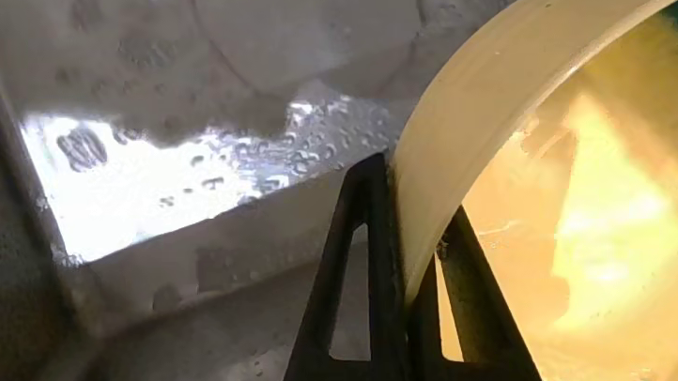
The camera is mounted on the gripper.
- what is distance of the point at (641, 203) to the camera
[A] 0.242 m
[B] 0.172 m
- B
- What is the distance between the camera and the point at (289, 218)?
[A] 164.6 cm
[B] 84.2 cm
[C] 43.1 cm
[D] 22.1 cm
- C
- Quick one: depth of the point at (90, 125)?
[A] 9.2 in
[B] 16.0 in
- B
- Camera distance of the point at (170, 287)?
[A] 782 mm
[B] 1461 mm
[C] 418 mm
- C
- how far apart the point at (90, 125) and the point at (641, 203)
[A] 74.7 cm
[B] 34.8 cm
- B
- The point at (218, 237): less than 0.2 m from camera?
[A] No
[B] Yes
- A
